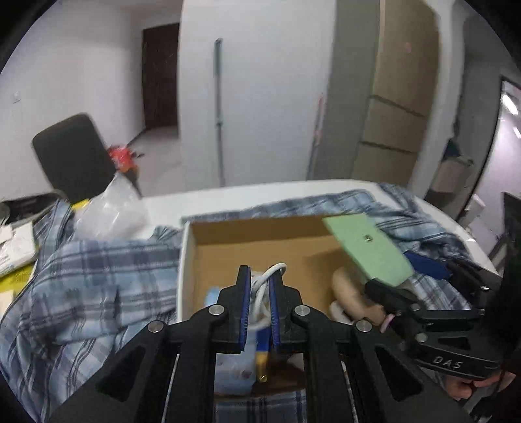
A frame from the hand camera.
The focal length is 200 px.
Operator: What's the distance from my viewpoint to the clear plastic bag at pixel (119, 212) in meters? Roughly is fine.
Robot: 0.23 m.
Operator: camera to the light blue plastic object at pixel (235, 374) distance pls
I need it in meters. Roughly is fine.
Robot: 0.10 m.
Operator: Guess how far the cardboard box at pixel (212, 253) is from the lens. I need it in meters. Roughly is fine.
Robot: 0.24 m.
